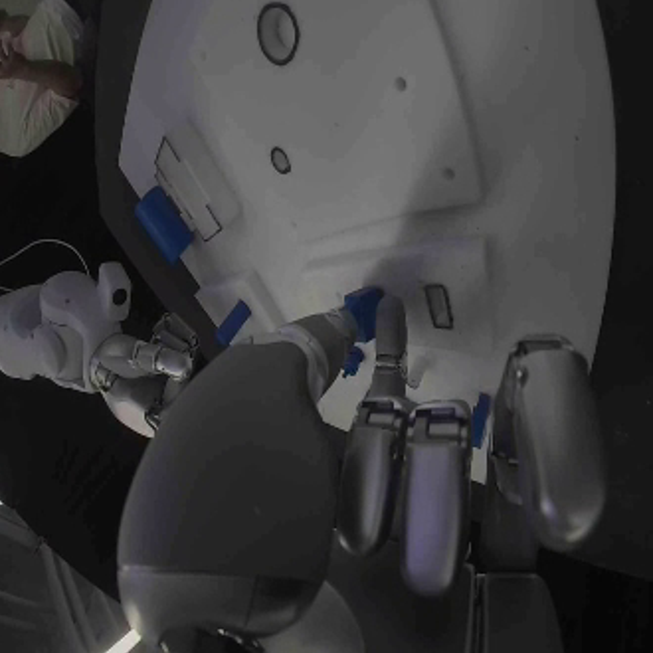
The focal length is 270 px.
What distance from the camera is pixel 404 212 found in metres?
0.107

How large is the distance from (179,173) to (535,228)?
206 millimetres

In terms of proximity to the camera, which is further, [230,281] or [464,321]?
[230,281]

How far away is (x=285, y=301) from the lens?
22.6cm

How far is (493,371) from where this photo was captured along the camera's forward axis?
13.4 cm

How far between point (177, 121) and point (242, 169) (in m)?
0.067

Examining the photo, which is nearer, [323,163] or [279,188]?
[323,163]

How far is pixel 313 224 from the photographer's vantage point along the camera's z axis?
5.58 inches

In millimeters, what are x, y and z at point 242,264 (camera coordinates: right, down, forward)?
(-73, -45, 228)

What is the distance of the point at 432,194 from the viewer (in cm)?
9.6

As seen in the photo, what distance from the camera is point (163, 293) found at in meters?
0.494

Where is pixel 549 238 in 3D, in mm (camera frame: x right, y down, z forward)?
(85, -30, 81)

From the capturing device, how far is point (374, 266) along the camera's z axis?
13.6 cm

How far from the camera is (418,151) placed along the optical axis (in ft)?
0.291

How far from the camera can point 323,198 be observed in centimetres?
12.8

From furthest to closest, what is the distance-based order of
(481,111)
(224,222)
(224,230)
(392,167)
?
(224,230) > (224,222) > (392,167) > (481,111)

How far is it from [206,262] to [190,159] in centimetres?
12.3

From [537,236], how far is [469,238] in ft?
0.092

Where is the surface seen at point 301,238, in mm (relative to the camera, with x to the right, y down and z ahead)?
(-14, -41, 154)

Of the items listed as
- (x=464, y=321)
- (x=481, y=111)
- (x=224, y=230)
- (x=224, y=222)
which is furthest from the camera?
(x=224, y=230)

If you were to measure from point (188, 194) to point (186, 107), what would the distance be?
5.1 centimetres

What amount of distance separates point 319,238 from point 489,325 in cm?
10.1

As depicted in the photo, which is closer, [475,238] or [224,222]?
[475,238]
